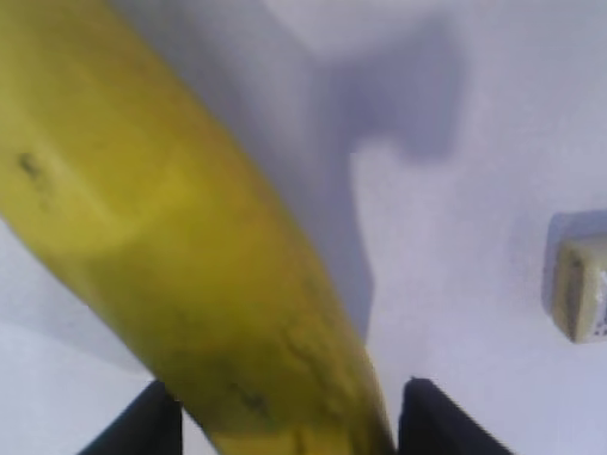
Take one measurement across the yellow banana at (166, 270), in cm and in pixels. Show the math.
Real size ~ 3.2 cm
Opposite edges: (102, 317), (274, 192)
Size in the image = sqrt((274 - 102)**2 + (317 - 192)**2) = 213 px
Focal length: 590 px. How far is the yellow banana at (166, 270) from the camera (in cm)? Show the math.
Distance from the camera = focal length * real size / size in the image = 590 * 3.2 / 213 = 8.9 cm
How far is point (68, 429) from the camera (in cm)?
14.0
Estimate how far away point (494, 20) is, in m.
0.11
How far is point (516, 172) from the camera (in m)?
0.12
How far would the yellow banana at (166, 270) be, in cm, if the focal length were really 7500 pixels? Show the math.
Distance from the camera = focal length * real size / size in the image = 7500 * 3.2 / 213 = 112.7 cm
